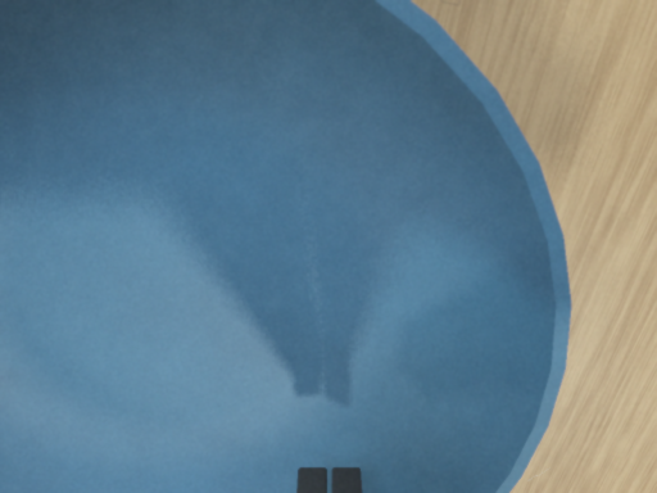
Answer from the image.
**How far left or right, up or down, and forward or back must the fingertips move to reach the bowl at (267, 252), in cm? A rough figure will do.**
left by 1 centimeter; up by 5 centimeters; forward by 2 centimeters

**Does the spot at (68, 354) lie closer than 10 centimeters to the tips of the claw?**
yes

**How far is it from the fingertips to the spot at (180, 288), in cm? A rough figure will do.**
6 centimeters

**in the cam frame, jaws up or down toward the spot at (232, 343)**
up

